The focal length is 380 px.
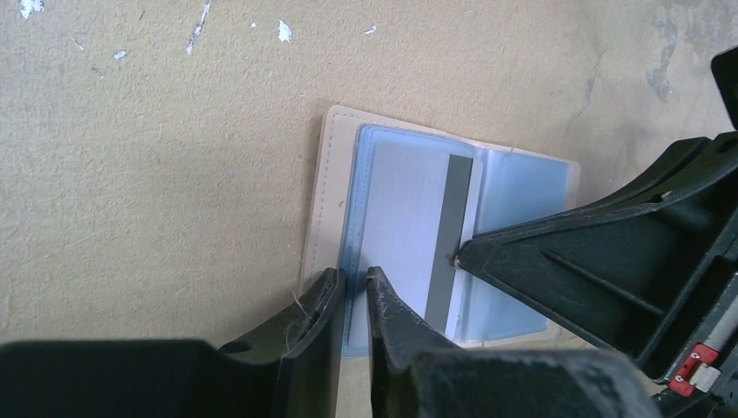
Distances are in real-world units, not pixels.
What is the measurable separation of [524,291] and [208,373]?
15.2 cm

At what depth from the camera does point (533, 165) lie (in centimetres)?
20.3

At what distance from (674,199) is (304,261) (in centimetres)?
14.5

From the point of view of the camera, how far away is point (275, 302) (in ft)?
0.473

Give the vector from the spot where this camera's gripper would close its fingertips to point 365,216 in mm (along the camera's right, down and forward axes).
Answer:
(4, -23, 7)

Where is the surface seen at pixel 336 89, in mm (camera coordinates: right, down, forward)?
(-15, -49, 147)

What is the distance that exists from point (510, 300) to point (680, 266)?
3.11 inches

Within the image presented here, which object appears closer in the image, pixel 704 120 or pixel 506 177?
pixel 506 177

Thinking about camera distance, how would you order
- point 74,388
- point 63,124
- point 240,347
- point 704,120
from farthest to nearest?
point 704,120, point 63,124, point 240,347, point 74,388

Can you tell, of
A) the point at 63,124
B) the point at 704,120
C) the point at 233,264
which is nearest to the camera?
the point at 63,124

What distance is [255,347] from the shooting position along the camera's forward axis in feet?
0.234

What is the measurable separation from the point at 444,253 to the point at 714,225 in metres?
0.104

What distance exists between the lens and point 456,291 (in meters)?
0.182

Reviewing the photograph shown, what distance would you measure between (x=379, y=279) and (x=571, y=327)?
9.3 centimetres

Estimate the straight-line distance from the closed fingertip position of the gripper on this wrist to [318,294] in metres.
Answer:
0.041

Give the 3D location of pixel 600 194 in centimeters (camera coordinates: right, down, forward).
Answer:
(14.7, -1.2, 24.2)

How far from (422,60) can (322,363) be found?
134 millimetres

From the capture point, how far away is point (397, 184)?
0.161 meters

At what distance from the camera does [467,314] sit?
18.9 cm

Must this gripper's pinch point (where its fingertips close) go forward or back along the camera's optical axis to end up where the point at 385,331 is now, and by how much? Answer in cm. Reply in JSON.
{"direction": "back", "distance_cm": 6.6}

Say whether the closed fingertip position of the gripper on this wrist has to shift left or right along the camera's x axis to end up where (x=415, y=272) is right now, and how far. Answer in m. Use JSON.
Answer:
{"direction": "right", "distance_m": 0.026}

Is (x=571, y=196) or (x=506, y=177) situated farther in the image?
(x=571, y=196)

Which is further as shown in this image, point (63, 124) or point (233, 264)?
point (233, 264)

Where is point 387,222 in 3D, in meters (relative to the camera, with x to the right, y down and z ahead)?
(0.006, 0.004, 0.161)

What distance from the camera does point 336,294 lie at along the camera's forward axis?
113mm

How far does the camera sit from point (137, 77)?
4.53 inches

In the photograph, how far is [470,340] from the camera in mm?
192
